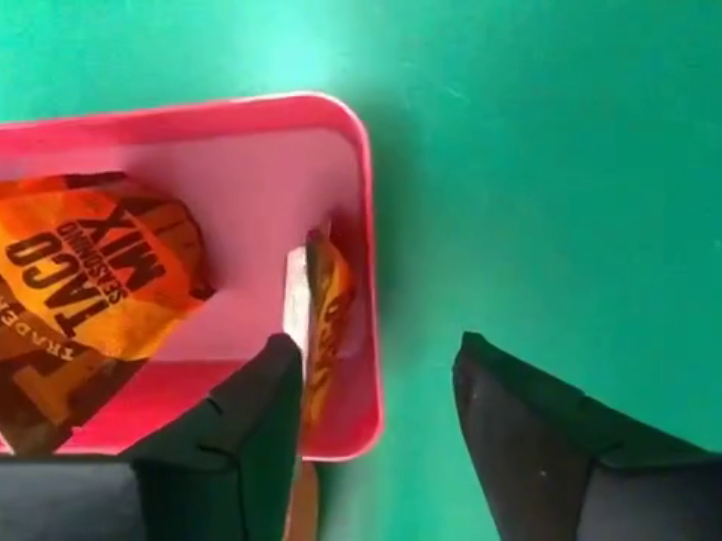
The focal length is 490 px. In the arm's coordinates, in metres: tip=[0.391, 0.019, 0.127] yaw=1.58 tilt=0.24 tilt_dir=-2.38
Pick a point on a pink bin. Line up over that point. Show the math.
Pink bin: pixel (260, 158)
Spot straight below the gripper: (396, 273)
Gap right in the picture ≈ -0.059 m
Gap up in the picture ≈ 0.052 m
Picture right, in the arm's axes = (cos(yaw), sin(yaw)) = (cos(1.58), sin(1.58)) = (-0.009, 1.000)
Picture up, in the arm's axes = (-sin(yaw), cos(yaw)) = (-1.000, -0.009)
Move = gap right × picture right + gap up × picture up = -0.059 × (-0.009, 1.000) + 0.052 × (-1.000, -0.009) = (-0.051, -0.059) m
Goal = tip + move = (0.391, 0.019) + (-0.051, -0.059) = (0.340, -0.040) m
Length of the move = √((-0.051)² + (-0.059)²) = 0.078 m
Lined up before moving (within 0.02 m)? 0.078 ≥ 0.02, so no
